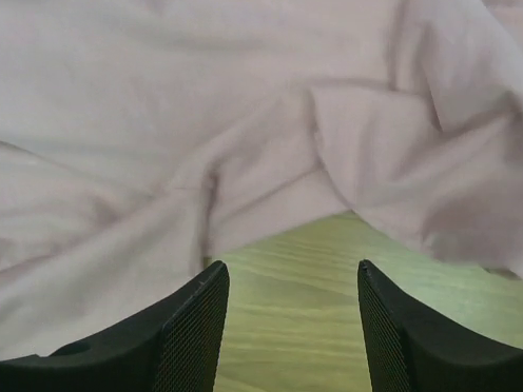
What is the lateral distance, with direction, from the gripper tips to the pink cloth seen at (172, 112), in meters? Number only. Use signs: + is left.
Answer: 0.078
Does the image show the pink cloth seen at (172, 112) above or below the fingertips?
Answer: above
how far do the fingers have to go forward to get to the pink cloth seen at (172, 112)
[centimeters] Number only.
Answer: 13.7
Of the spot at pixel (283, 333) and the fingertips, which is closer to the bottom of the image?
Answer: the spot at pixel (283, 333)
